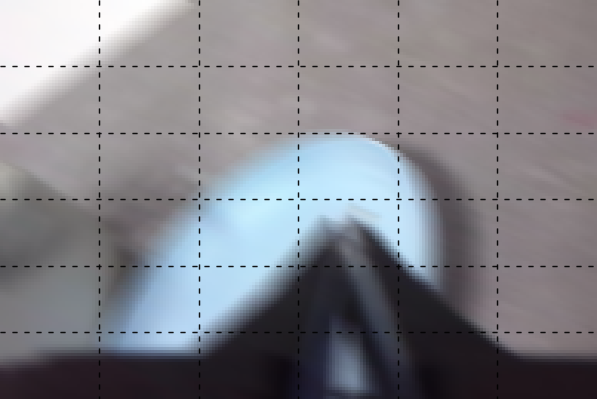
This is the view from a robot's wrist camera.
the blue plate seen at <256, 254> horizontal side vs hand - Left
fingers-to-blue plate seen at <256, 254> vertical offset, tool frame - Down by 12.5 centimeters
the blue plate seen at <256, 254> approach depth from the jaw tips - 17.9 centimeters
